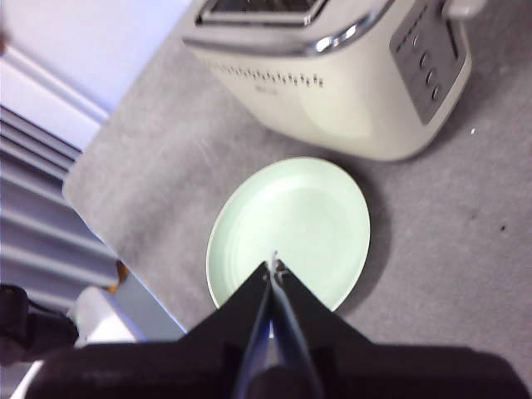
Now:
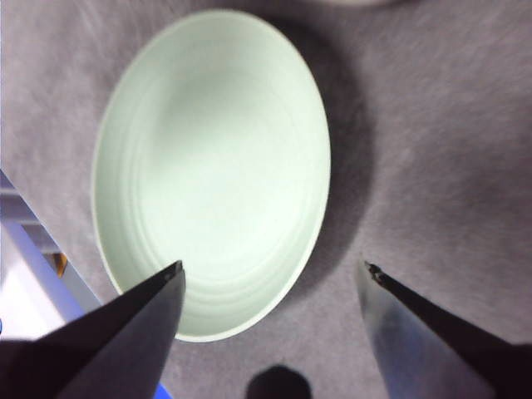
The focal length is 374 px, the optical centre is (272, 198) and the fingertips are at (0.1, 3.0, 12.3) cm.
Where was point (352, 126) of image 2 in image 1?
[379, 218]
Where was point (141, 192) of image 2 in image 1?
[237, 256]
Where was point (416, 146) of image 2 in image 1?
[413, 227]
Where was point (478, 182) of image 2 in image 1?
[444, 245]
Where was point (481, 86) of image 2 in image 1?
[445, 201]
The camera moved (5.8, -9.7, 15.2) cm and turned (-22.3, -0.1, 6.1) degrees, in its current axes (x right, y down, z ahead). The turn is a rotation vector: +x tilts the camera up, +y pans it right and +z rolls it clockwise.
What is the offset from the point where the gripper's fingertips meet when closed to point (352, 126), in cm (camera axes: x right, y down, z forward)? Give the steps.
Same point in image 1: (379, 218)
Lens distortion: small
With the camera's turn undone = (379, 218) rotated by (22.3, 0.1, -6.1) degrees = (380, 55)
Disparity in y = 55 − 126 = -71 px
Pixels from centre = 55 − 198 = -143 px
Depth = (focal length × move down − pixels from centre × move ahead) / disparity = (374 × (-9.7) − (-143) × 15.2) / (-71) = (-3627.8 − (-2173.6)) / (-71) = -1454.2 / (-71) = 20.5 cm
Right of the camera = (x − centre x) × depth / focal length = (352 − 272) × 20.5 / 374 = 4.4 cm
Down from the camera = (y − centre y) × depth / focal length = (126 − 198) × 20.5 / 374 = -3.9 cm
From the fingertips = (right, down, depth) − fingertips = (4.4, -3.9, 20.5) − (0.1, 3.0, 12.3) = (4.3, -6.9, 8.2) cm
Between the fingers? no
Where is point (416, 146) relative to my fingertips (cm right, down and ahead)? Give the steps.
Same point in image 1: (413, 227)
Lens distortion: small
With the camera's turn undone = (413, 227) rotated by (22.3, 0.1, -6.1) degrees = (416, 61)
Disparity in y = 61 − 146 = -85 px
Pixels from centre = 61 − 198 = -137 px
Depth = (focal length × move down − pixels from centre × move ahead) / disparity = (374 × (-9.7) − (-137) × 15.2) / (-85) = (-3627.8 − (-2082.4)) / (-85) = -1545.4 / (-85) = 18.2 cm
Right of the camera = (x − centre x) × depth / focal length = (416 − 272) × 18.2 / 374 = 7.0 cm
Down from the camera = (y − centre y) × depth / focal length = (146 − 198) × 18.2 / 374 = -2.5 cm
From the fingertips = (right, down, depth) − fingertips = (7.0, -2.5, 18.2) − (0.1, 3.0, 12.3) = (6.9, -5.5, 5.9) cm
Between the fingers? no
